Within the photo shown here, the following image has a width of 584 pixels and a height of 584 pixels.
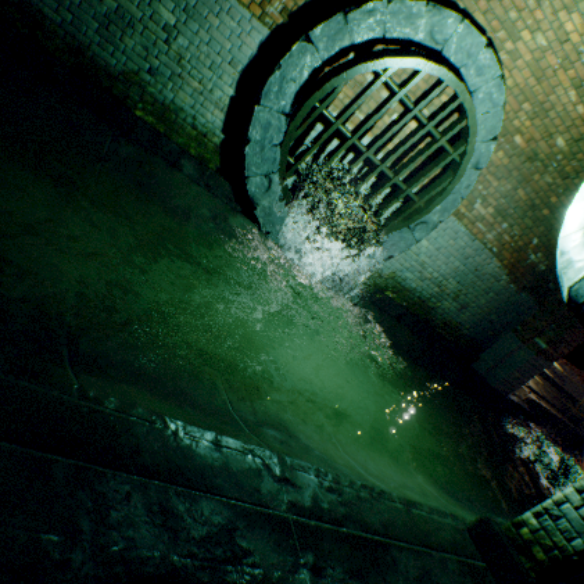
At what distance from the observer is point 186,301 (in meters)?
4.36

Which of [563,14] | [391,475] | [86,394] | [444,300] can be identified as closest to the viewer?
[86,394]

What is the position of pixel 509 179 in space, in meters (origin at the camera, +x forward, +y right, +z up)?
(7.31, 3.26, 1.66)

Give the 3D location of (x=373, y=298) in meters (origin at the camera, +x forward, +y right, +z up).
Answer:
(8.03, 1.40, -0.17)

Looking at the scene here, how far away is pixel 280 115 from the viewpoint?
563cm

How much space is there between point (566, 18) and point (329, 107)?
8.50 feet

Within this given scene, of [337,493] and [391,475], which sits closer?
[337,493]

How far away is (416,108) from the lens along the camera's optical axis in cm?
575

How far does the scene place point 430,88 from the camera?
5.71 m

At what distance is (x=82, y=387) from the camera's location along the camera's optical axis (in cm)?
198

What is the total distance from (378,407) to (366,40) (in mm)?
4371

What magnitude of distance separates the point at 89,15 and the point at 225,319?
139 inches

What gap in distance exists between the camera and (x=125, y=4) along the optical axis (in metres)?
4.82

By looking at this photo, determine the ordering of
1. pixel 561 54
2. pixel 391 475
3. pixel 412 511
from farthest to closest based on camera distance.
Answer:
pixel 561 54 → pixel 391 475 → pixel 412 511

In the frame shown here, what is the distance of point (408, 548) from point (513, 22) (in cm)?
561

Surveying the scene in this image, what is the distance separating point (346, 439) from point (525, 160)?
5.22 metres

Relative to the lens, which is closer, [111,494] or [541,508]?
[111,494]

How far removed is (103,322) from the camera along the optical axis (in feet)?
9.82

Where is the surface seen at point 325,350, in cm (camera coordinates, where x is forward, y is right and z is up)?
(608, 42, -82)

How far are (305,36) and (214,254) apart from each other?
103 inches

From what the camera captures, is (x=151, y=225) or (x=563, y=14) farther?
(x=563, y=14)

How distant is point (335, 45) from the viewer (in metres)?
5.34

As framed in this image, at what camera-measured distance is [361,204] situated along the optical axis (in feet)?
22.0
